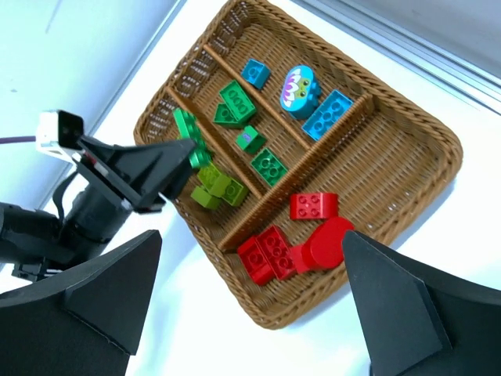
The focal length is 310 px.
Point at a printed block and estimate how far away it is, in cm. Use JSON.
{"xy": [297, 87], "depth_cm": 39.8}
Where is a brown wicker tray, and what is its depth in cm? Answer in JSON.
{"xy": [438, 133], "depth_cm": 29.5}
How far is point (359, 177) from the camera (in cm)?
37.9
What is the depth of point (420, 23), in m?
0.384
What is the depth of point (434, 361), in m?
0.075
